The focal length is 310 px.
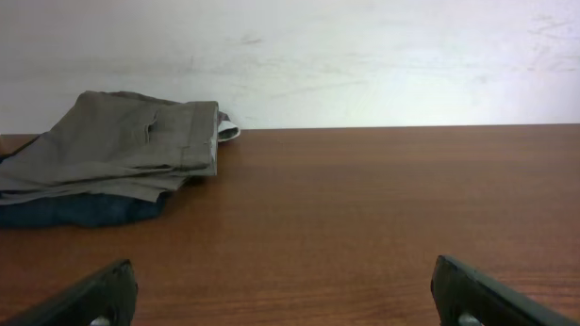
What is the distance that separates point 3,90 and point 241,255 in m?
0.596

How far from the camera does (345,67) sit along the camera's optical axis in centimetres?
57.9

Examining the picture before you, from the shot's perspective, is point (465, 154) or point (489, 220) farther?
point (465, 154)

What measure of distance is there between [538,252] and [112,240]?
1.593ft

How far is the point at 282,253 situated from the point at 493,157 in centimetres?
42.4

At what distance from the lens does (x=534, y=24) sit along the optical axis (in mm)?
557

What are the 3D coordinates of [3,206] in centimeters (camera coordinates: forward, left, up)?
(36.8, 35.2, -5.4)

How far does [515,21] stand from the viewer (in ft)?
1.815

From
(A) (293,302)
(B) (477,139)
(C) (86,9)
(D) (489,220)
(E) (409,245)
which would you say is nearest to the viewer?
(A) (293,302)

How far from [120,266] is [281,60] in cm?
53.0

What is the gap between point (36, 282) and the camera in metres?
0.304

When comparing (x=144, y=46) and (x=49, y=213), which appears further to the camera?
(x=144, y=46)

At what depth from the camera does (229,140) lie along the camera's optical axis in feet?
1.935

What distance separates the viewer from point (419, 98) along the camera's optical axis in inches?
24.29

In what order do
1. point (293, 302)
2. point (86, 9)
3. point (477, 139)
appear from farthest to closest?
point (477, 139) > point (86, 9) > point (293, 302)

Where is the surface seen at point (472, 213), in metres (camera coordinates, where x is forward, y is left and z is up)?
(0.397, -0.238, -0.066)

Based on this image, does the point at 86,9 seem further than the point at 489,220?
Yes

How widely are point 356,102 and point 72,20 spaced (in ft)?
1.741

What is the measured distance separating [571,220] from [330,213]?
30.2 centimetres

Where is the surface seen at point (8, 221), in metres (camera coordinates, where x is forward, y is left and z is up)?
(0.367, 0.344, -0.072)

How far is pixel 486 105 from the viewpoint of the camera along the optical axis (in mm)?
631

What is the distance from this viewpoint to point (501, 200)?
0.421 m

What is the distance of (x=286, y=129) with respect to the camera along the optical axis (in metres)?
0.633
